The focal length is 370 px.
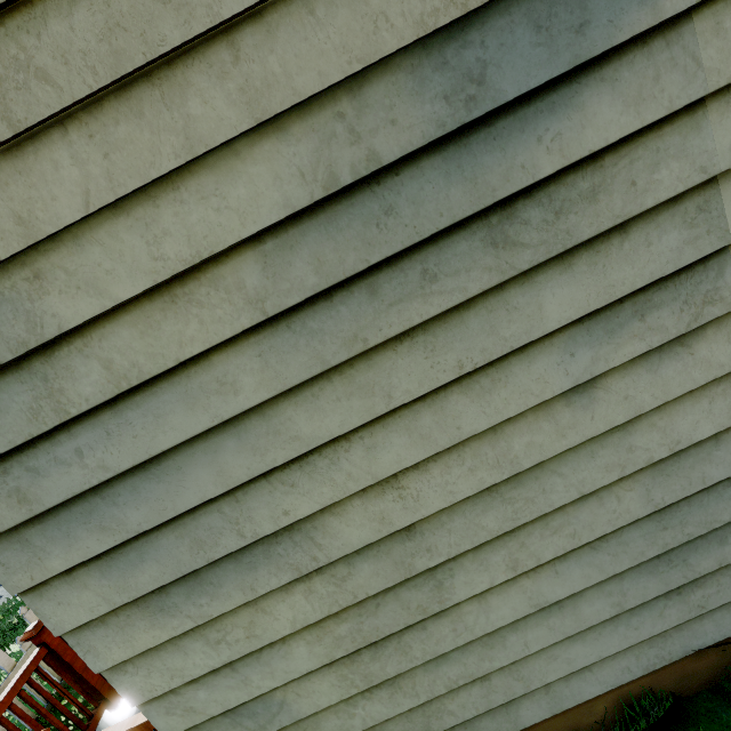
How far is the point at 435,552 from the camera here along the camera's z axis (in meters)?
1.57

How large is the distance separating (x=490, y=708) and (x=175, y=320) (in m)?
2.39

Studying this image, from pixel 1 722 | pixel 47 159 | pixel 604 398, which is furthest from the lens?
pixel 1 722

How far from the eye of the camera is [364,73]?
1.07m

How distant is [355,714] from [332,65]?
8.81ft

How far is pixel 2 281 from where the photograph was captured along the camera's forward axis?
1.13 meters

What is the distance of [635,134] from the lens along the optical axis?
119 cm

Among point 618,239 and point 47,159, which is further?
point 618,239

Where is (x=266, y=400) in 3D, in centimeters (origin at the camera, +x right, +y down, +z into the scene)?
(-36, 13, 132)

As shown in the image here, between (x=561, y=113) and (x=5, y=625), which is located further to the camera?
(x=5, y=625)

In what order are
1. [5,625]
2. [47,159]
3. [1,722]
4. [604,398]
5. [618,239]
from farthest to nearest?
[5,625] > [1,722] > [604,398] > [618,239] > [47,159]

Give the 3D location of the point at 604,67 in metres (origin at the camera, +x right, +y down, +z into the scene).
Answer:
(0.74, -0.92, 1.13)

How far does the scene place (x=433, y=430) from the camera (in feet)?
4.61

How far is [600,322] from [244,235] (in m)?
1.29

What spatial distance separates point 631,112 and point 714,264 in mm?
639

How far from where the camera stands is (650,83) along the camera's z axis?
3.76 feet

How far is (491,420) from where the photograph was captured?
141 cm

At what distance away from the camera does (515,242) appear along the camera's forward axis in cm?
124

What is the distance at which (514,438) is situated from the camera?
146 centimetres

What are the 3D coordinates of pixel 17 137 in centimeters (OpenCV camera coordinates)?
(-98, -64, 103)

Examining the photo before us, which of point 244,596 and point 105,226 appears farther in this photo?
point 244,596

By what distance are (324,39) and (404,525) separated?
1.68 metres

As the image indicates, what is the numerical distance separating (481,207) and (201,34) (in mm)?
935
